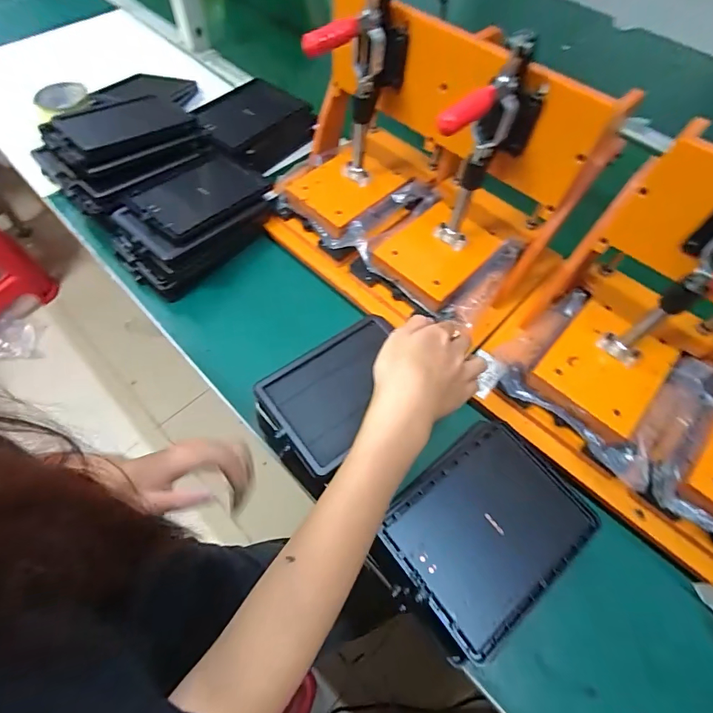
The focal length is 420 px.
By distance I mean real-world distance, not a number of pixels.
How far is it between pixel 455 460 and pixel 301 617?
0.188 metres

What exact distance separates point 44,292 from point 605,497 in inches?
67.62

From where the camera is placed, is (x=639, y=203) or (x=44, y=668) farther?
(x=639, y=203)

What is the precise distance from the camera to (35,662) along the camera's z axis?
0.193m

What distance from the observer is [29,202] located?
153.4cm

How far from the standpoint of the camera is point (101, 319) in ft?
4.533

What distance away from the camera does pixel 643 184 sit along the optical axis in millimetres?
376

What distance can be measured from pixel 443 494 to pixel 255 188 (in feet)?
1.476

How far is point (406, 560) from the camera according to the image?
1.114ft

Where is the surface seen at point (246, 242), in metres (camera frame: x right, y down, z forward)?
(-0.158, -0.163, 0.582)

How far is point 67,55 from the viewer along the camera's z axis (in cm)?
85.7

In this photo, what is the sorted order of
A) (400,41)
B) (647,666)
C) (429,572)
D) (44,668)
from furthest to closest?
(400,41)
(647,666)
(429,572)
(44,668)

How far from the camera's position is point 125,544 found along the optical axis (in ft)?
0.874

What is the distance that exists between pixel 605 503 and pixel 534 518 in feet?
0.379

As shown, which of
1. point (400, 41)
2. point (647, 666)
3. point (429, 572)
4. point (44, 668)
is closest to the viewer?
point (44, 668)

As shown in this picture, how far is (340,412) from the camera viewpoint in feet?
1.351

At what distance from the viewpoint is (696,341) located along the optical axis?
0.468m

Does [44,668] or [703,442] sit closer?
[44,668]

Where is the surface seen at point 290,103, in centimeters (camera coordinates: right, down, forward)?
(-10.9, -41.3, 66.5)

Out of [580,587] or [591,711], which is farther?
[580,587]

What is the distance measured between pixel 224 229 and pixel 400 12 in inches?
11.97

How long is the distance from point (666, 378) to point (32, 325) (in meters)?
1.695

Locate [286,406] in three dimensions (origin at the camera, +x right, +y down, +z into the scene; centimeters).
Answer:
(-7.0, 4.9, 41.4)
